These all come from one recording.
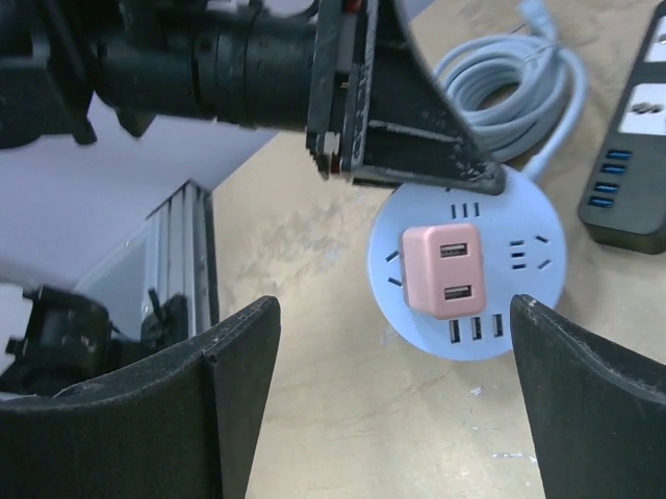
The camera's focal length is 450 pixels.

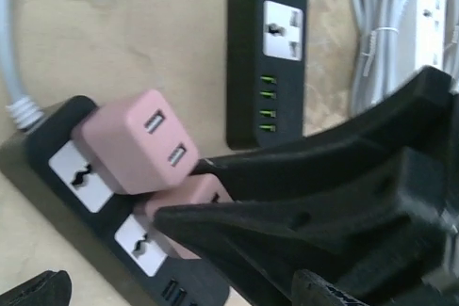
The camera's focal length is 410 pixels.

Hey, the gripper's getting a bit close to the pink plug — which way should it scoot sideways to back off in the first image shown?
left

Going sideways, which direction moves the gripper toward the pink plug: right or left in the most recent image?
left

